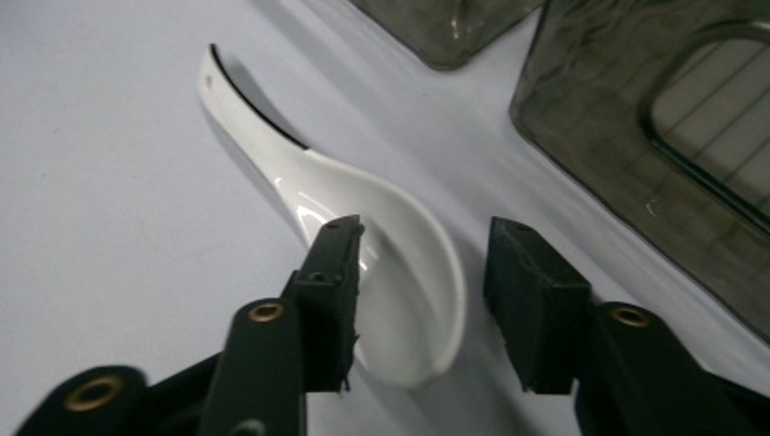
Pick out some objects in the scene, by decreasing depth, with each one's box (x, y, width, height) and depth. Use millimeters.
transparent gray plastic container: [350, 0, 193, 69], 126 mm
white ceramic spoon: [198, 45, 269, 344], 111 mm
transparent gray plastic container: [510, 0, 260, 342], 80 mm

